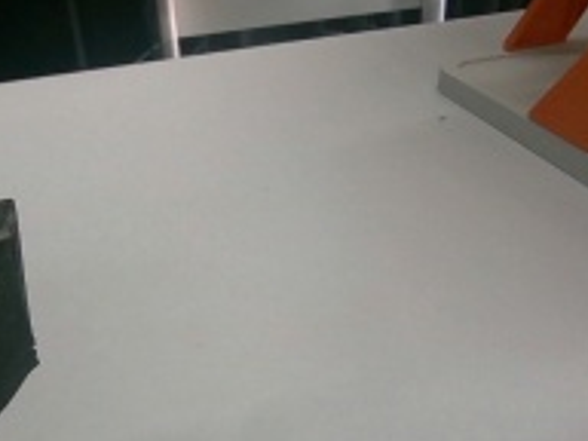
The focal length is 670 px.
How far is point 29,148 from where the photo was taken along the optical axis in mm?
304

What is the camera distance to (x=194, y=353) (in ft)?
0.618

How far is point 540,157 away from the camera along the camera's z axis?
28.1 cm

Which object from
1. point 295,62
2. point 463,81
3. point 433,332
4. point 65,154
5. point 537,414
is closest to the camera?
point 537,414

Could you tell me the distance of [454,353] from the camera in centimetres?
18.6

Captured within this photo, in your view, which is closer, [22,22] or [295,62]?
[295,62]

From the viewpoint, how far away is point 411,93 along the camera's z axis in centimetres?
34.7

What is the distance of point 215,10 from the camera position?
5.978ft

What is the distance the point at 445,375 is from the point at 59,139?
0.216 meters

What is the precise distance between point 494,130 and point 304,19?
1716 mm

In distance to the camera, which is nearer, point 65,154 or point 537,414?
point 537,414

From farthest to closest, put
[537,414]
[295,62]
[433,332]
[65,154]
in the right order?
[295,62], [65,154], [433,332], [537,414]

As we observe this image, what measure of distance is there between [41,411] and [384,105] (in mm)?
225

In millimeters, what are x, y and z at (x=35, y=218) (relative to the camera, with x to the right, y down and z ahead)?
(-99, -1, 253)

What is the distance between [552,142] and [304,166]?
0.102 m

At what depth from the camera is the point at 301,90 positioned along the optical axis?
13.96 inches

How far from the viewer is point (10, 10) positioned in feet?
5.951

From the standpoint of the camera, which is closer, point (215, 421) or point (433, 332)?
point (215, 421)

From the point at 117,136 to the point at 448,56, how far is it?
201 millimetres

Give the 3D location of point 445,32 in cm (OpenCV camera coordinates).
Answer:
(9.8, -12.3, 43.2)

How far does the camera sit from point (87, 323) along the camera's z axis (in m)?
0.200

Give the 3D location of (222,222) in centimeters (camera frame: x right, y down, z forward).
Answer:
(-2.7, 0.1, 24.7)

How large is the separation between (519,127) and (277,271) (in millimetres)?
139
